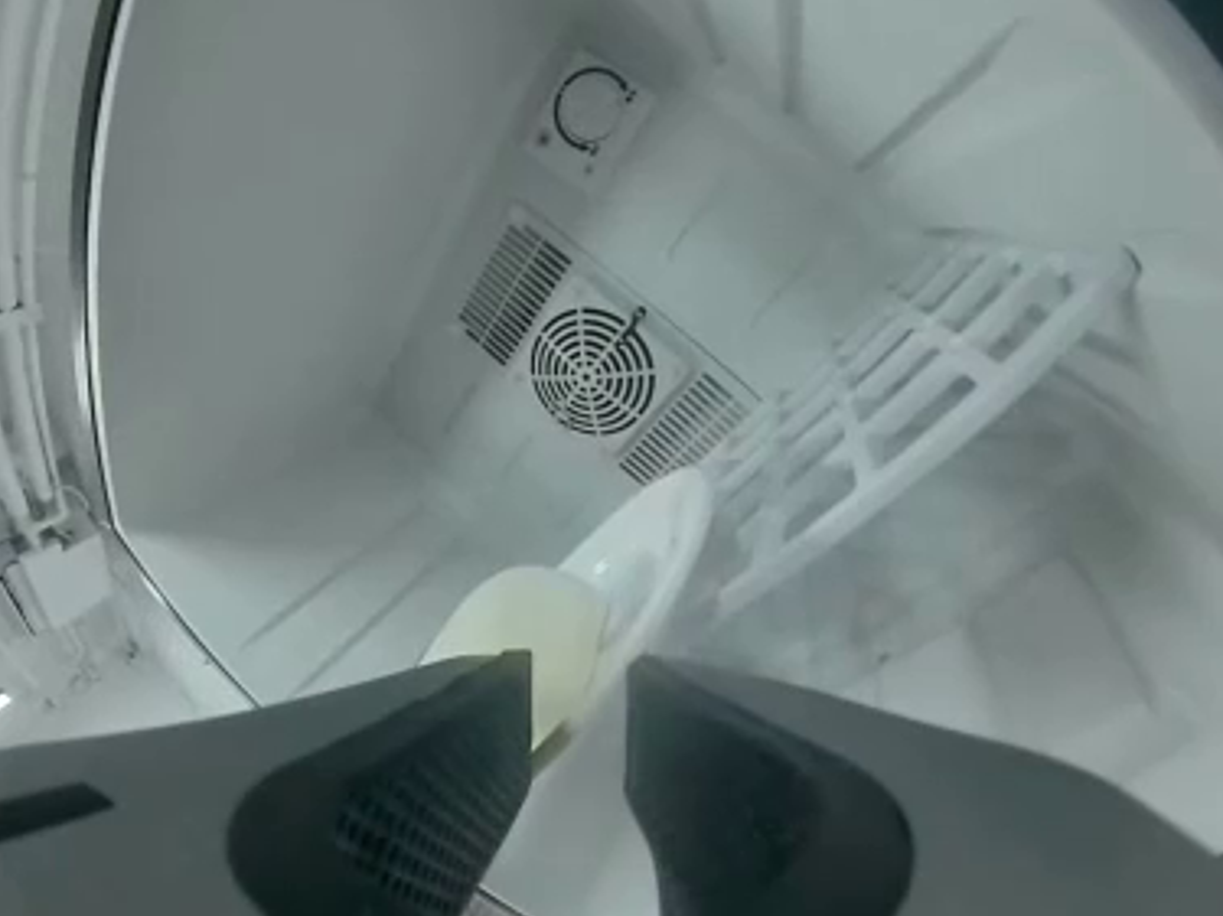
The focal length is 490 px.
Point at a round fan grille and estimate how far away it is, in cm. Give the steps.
Pixel: (591, 369)
Edge pixels: (591, 308), (591, 435)
Apparent span = 435 − 308 = 127 px
Actual span ≈ 7.9 cm
Depth = focal length × actual span / apparent span = 490 × 7.9 / 127 = 30.5 cm
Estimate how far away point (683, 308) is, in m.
0.267
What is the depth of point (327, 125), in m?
0.175
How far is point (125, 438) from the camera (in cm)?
19.2
